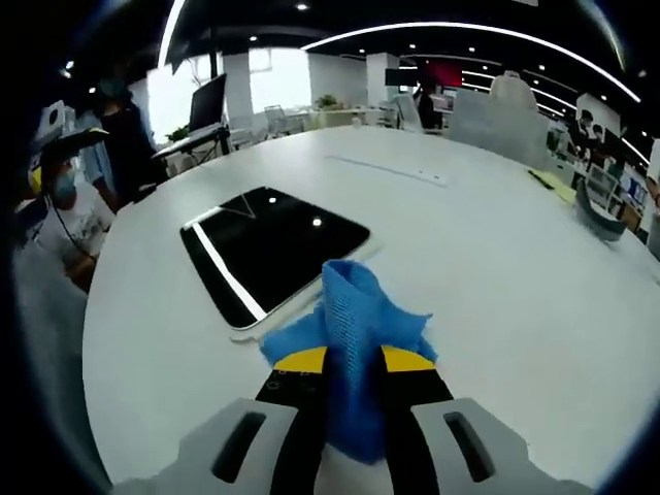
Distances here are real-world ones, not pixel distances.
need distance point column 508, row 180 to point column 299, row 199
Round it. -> 48 cm
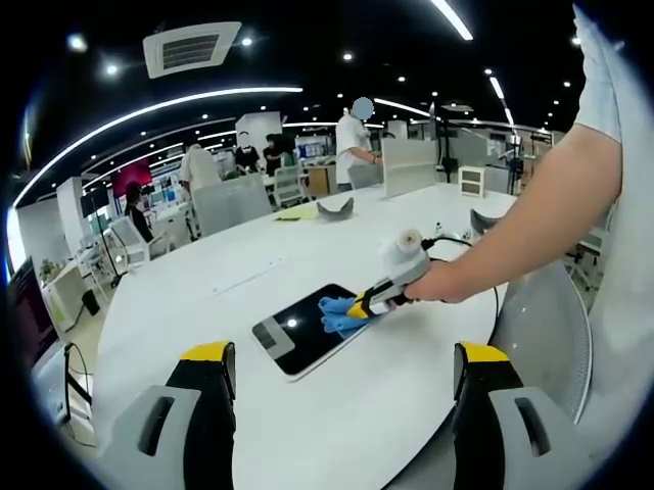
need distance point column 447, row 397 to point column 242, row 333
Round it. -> 40 cm
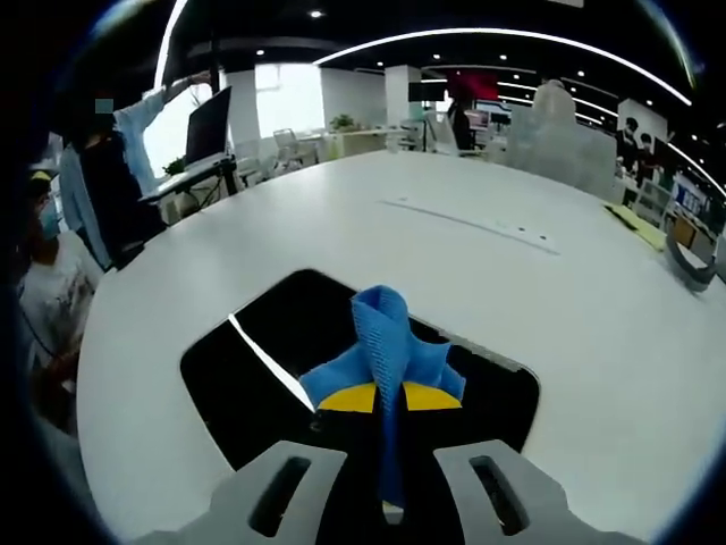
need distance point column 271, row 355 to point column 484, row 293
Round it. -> 18 cm
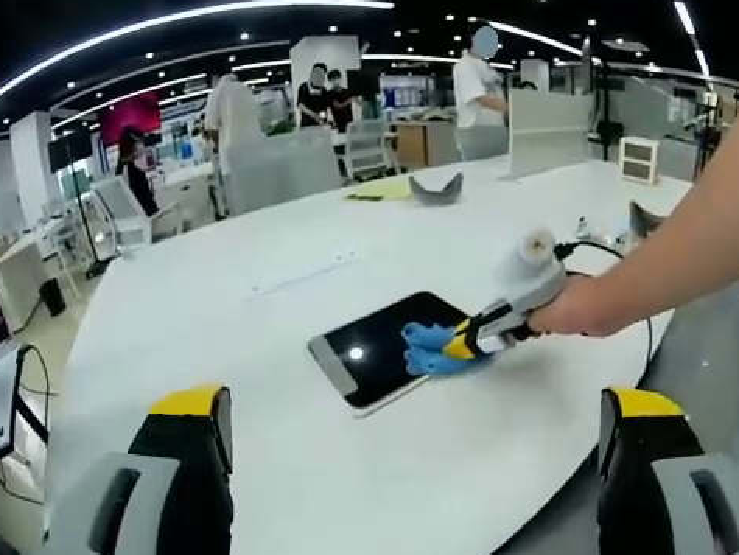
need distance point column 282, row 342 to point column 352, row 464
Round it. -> 24 cm
